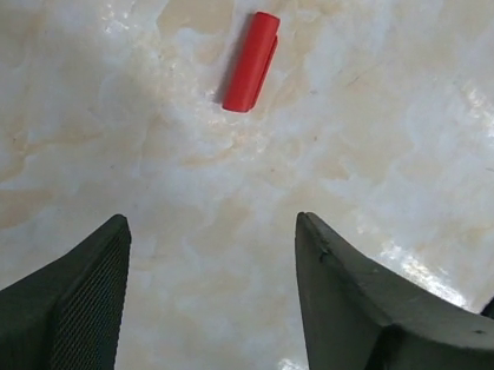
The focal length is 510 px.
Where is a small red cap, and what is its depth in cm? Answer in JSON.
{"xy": [251, 78], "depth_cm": 21.0}
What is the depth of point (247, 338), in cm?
25.8
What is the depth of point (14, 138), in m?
0.200
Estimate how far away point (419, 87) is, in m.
0.244
